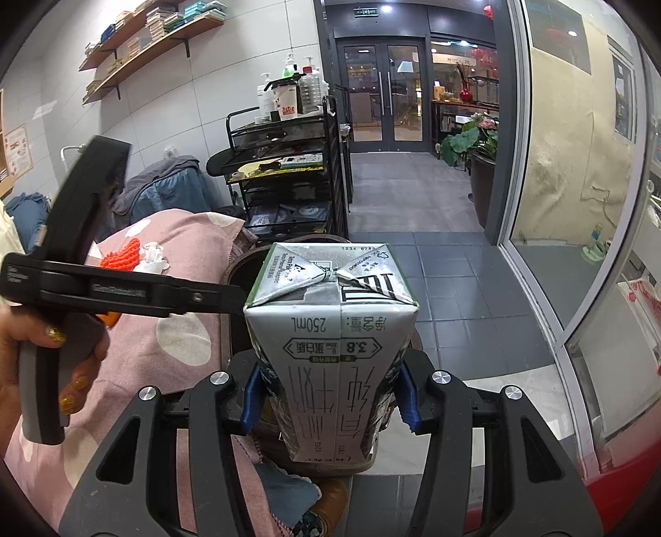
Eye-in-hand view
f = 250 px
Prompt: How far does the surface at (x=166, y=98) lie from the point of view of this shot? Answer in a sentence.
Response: The camera is 1.04 m from the surface at (x=166, y=98).

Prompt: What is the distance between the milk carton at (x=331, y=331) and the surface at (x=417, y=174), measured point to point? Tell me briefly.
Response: Roughly 3.29 m.

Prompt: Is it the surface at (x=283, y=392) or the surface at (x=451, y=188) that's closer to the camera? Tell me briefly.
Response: The surface at (x=283, y=392).

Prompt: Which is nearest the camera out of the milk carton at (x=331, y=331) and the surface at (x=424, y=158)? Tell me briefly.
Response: Looks like the milk carton at (x=331, y=331).

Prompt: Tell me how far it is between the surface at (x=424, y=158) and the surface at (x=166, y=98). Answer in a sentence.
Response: My estimate is 3.61 m.

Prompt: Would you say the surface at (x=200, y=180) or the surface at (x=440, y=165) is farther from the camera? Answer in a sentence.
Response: My answer is the surface at (x=440, y=165).

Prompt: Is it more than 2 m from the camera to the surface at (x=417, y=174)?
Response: yes

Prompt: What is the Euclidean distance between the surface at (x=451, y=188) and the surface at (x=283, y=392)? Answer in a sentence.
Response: They're about 2.92 m apart.

